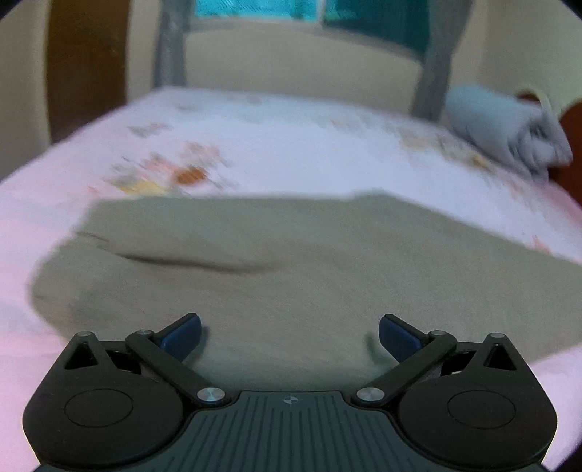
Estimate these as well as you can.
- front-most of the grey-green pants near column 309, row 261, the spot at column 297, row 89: grey-green pants near column 309, row 261
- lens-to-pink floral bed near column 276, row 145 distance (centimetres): 47.5
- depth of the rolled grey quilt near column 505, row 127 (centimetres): 69.4
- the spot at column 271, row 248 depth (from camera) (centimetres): 22.3
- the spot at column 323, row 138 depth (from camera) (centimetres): 54.4
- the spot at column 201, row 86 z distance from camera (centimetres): 137.8
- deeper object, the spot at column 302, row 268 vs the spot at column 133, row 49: spot at column 133, row 49
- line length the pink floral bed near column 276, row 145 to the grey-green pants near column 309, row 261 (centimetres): 33.0
